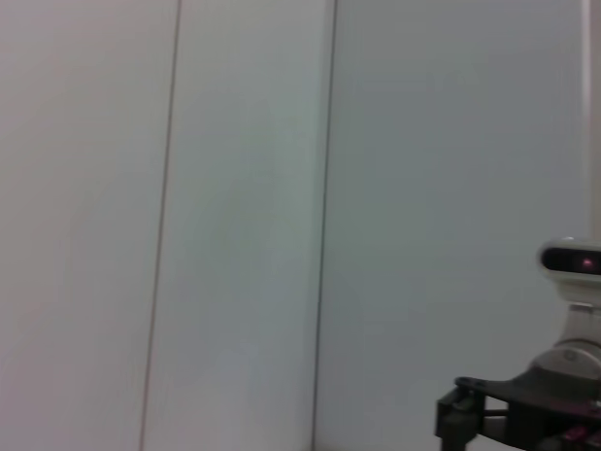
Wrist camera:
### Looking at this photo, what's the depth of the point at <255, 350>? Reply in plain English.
Judging by eye, the point at <255, 350> is 77.3 cm from the camera.

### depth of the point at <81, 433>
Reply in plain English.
Along the camera's viewing axis, the point at <81, 433> is 53.2 cm out.

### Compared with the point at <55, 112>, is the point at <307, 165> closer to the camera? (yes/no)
No

